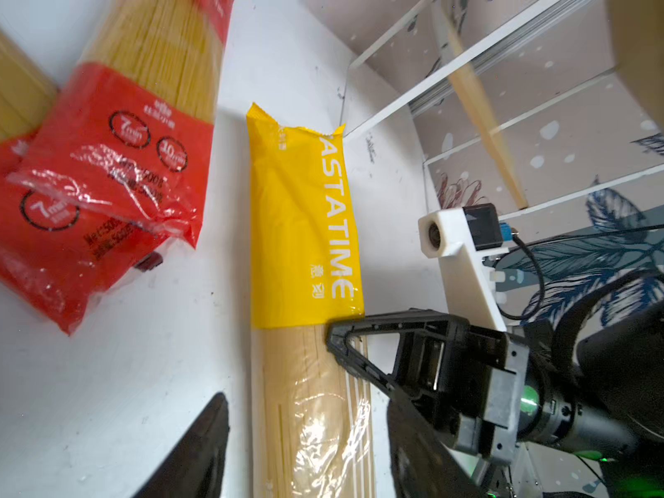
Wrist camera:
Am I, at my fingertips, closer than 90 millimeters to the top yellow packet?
No.

